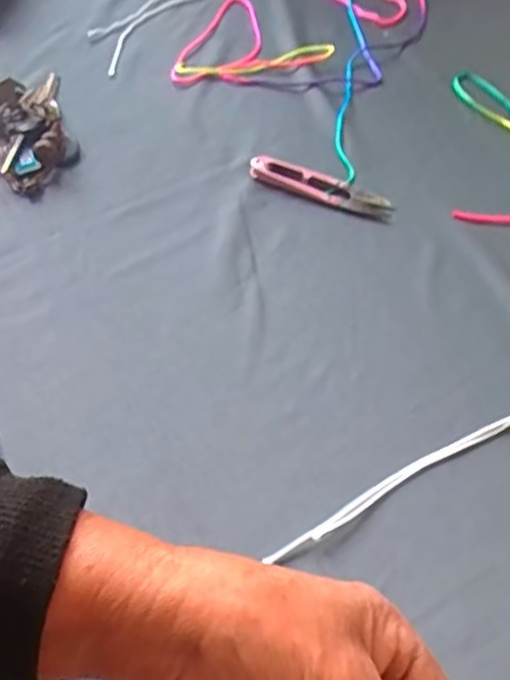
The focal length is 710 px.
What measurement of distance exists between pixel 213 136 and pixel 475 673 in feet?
1.325

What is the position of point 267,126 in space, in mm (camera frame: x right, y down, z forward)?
(9, -162, 551)

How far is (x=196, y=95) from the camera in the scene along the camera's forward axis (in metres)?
0.582

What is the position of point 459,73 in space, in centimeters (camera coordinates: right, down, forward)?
(16.1, -21.0, 58.5)

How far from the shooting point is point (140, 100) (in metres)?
0.578

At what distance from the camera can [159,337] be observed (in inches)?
16.95

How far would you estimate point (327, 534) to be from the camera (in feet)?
1.178

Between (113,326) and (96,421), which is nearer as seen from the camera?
(96,421)

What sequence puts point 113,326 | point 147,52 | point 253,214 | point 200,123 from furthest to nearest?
1. point 147,52
2. point 200,123
3. point 253,214
4. point 113,326

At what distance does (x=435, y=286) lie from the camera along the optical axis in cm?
45.7

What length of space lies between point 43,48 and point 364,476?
474mm

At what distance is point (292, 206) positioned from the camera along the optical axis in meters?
0.505

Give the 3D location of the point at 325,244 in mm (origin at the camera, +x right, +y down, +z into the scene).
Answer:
(47, -63, 480)

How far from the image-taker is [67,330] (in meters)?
0.437

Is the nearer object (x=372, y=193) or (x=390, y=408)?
(x=390, y=408)

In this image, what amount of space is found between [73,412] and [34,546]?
0.168 metres

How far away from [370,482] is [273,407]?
0.069 meters

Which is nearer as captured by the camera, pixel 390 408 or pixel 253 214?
pixel 390 408

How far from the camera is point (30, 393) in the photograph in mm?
408

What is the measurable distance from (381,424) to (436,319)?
3.29 inches

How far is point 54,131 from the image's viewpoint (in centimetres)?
53.7

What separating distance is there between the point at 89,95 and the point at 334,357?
1.043 ft

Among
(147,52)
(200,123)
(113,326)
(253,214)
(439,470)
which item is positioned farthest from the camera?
(147,52)
